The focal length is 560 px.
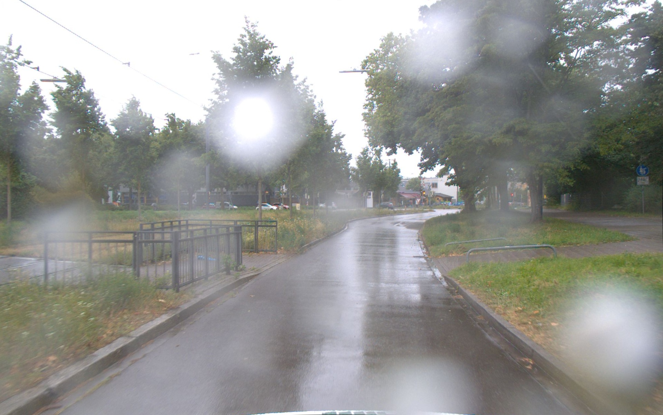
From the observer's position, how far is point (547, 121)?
24584mm

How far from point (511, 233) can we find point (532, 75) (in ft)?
22.2

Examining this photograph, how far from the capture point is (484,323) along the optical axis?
737 cm

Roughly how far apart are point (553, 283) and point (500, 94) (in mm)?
20726

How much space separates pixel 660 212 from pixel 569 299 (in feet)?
90.7

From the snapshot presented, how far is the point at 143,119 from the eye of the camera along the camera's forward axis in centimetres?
3183

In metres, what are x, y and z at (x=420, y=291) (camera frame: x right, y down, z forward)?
(1.49, 1.47, 9.94)

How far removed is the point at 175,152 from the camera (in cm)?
3769

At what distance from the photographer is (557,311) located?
732 cm

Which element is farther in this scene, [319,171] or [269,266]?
[319,171]

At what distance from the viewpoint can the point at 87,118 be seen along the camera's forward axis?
26.3m

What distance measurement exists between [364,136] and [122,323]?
40.1 metres

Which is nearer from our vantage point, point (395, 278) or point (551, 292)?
point (551, 292)

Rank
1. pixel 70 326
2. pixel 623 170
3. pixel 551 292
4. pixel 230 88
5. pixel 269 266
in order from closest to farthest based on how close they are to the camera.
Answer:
pixel 70 326 < pixel 551 292 < pixel 269 266 < pixel 230 88 < pixel 623 170

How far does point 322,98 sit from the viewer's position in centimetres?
3363

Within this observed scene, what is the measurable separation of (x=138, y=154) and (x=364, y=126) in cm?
1765

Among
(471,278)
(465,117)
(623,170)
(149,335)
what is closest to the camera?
(149,335)

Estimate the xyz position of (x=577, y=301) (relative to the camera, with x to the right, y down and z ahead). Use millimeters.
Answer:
(3325, 1277, 7699)

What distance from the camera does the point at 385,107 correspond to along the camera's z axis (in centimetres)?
4186

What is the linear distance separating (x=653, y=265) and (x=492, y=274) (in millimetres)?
2869

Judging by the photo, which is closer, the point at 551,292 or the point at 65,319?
the point at 65,319

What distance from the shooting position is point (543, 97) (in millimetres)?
24117

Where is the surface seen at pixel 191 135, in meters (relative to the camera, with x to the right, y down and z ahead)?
(-19.82, -8.89, 75.77)
